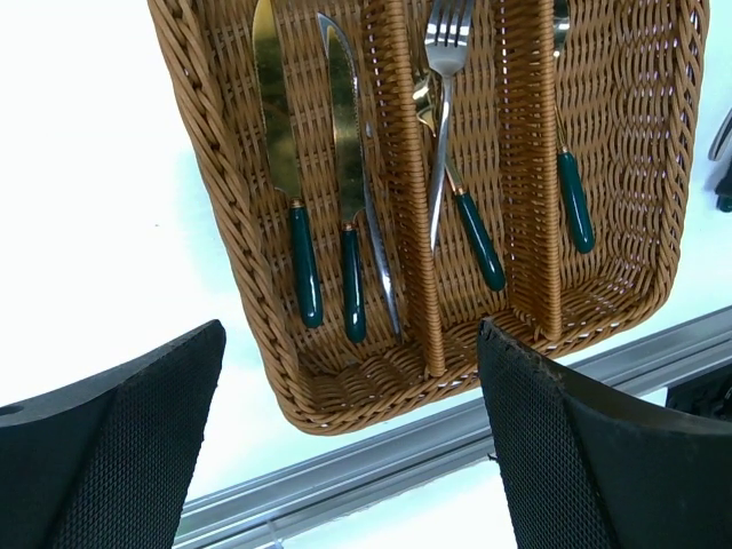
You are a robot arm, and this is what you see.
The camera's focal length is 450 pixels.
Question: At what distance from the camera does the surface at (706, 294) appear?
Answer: It's about 44.0 cm away.

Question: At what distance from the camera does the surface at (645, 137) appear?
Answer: It's about 30.4 cm away.

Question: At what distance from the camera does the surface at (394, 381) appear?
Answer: It's about 30.2 cm away.

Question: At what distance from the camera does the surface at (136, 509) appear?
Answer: It's about 9.4 cm away.

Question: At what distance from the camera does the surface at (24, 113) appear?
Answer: It's about 22.7 cm away.

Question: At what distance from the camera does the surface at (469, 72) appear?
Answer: It's about 28.2 cm away.

